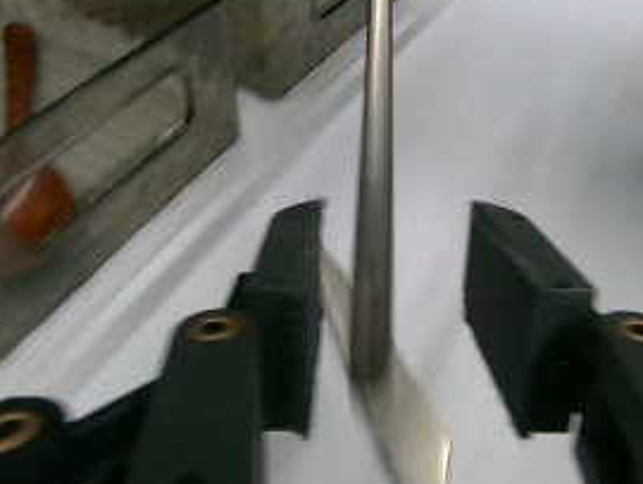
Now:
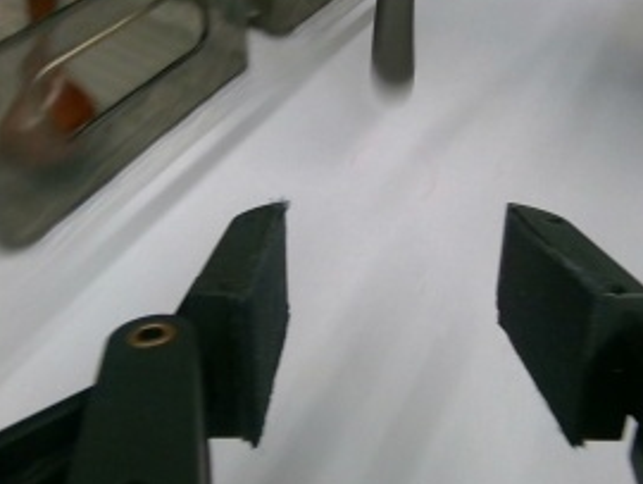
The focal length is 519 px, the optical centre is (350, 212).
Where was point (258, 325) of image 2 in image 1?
on the gripper
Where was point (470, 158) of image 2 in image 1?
hidden
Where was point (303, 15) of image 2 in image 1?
[300, 74]
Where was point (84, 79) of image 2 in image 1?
[65, 155]
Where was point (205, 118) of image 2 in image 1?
[194, 198]
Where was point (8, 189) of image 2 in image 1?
out of view
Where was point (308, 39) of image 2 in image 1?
[305, 101]
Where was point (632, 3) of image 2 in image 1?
out of view
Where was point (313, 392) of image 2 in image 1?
out of view
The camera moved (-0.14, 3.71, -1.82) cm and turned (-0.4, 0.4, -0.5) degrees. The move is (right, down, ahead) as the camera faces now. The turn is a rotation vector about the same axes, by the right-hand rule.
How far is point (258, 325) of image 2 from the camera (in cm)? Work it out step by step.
Same point in image 1: it moves with the camera, so can't triangulate
Estimated depth ~ 7.8 cm
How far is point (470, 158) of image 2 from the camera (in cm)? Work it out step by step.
Same point in image 1: hidden, so can't triangulate
Estimated depth ~ 24.7 cm
